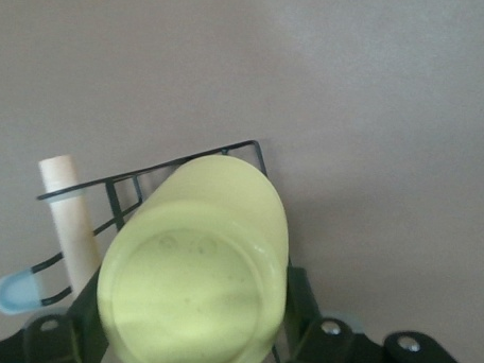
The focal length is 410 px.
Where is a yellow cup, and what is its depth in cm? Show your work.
Position in the image: (192, 283)
Edges: (100, 272), (284, 272)
Size in pixels = 284 − 100 = 184 px
Actual size ≈ 5.5 cm
Depth = focal length × actual size ÷ size in pixels = 410 × 5.5 ÷ 184 = 12.3 cm
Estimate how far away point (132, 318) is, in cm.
12.2
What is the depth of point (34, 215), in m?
0.370
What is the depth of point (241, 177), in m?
0.169
